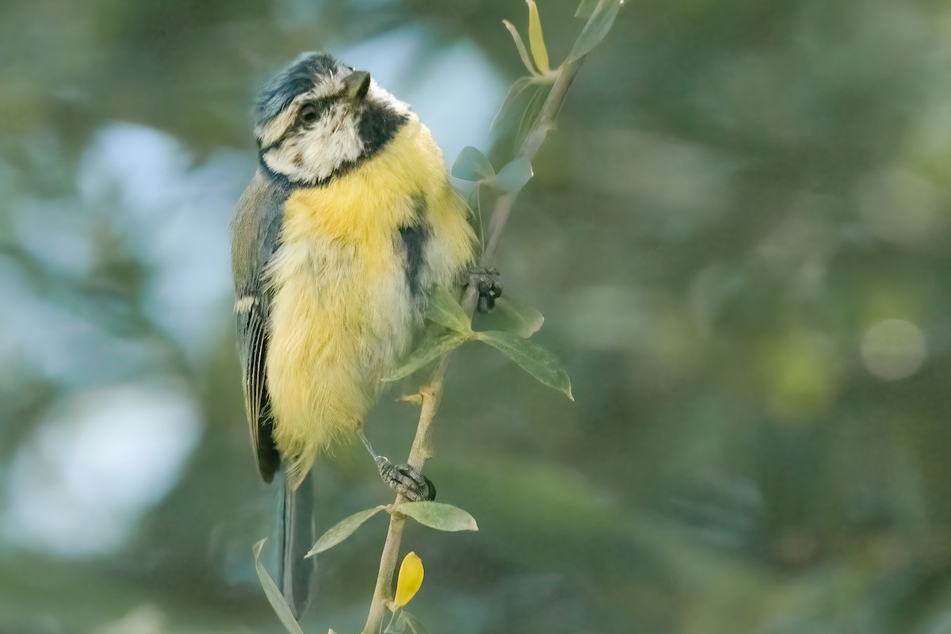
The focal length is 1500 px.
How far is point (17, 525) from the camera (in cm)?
34.7
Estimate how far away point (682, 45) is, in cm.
30.1
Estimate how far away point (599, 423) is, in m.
0.315
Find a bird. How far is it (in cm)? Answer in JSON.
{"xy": [334, 276], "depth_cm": 28.7}
